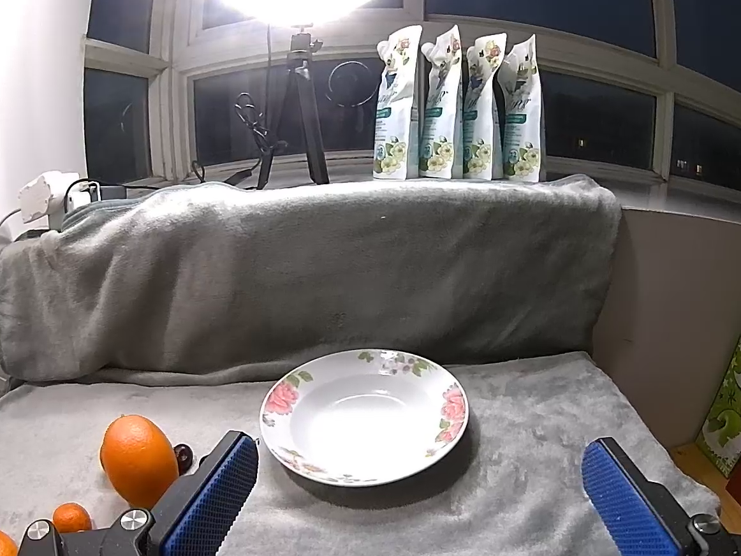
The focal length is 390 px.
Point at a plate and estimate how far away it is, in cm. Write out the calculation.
Pixel: (364, 414)
Edge pixels: (259, 424), (470, 412)
Size in pixels = √((470 − 259)² + (424 − 412)²) = 211 px
Real size ≈ 17.6 cm
Distance from the camera = focal length × real size / size in pixels = 390 × 17.6 / 211 = 32.5 cm
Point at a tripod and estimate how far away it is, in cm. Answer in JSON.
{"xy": [303, 109], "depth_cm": 39.2}
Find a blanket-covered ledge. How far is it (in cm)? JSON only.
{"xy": [300, 268], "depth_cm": 36.6}
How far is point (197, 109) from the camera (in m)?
0.92
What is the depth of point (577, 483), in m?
0.28
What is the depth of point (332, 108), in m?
1.00
